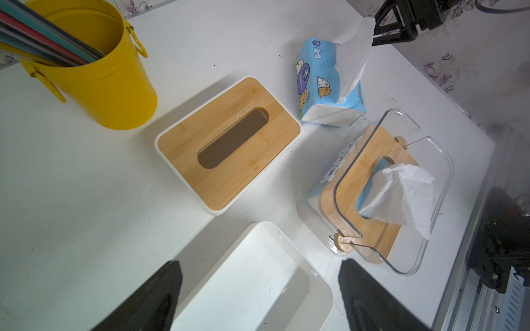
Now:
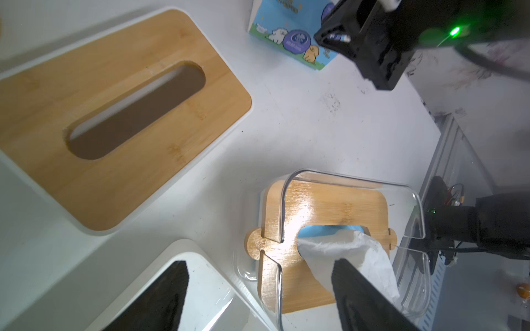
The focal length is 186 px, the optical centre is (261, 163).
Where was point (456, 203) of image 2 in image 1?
[527, 215]
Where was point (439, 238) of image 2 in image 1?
[507, 253]
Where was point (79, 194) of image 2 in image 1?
[205, 188]
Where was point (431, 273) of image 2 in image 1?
[502, 291]
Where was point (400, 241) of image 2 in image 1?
[456, 253]
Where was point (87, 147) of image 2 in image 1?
[207, 161]
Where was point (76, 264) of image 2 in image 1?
[192, 239]
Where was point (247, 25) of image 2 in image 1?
[290, 75]
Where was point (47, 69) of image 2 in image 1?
[189, 121]
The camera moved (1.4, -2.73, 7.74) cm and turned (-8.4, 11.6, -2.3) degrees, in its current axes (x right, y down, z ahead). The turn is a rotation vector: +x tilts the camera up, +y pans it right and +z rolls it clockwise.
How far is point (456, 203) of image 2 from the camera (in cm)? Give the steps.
Same point in image 1: (527, 215)
Lens distortion: small
Corrected for the turn = (527, 215) rotated by (8.4, -11.6, 2.3) degrees = (431, 186)
Disparity in x = 431 − 456 = -25 px
Pixels from centre = 431 − 261 = 170 px
Depth = (focal length × move right − pixels from centre × move ahead) / disparity = (186 × 1.4 − 170 × 7.74) / (-25) = (260.4 − 1315.8) / (-25) = -1055.4 / (-25) = 42.2 cm
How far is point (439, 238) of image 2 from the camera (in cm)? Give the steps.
Same point in image 1: (507, 253)
Lens distortion: small, but non-square pixels can throw off triangulation
Depth ≈ 37.1 cm
